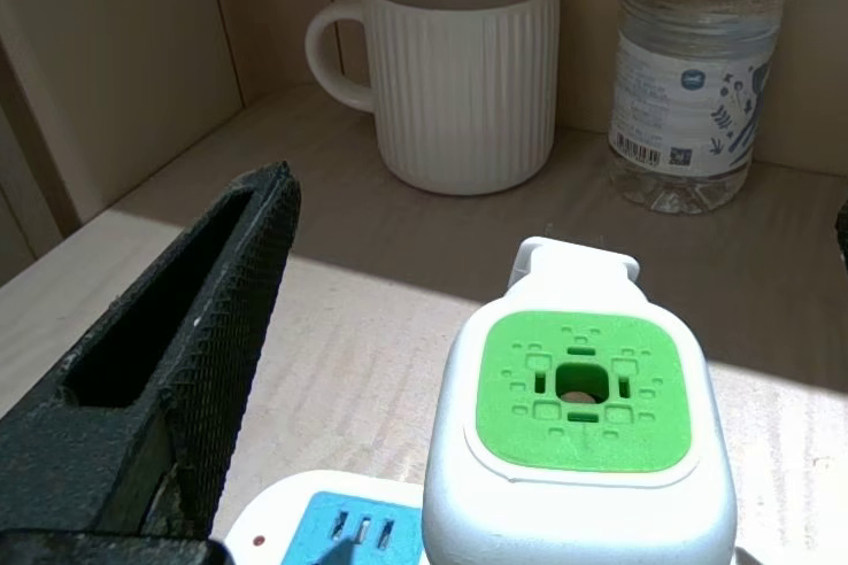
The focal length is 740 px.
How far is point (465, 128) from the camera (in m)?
0.34
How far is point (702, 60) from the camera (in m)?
0.30
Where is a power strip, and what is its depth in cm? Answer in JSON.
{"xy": [325, 546], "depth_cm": 18.5}
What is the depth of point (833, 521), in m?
0.22
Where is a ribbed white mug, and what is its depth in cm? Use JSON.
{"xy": [488, 90], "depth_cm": 33.0}
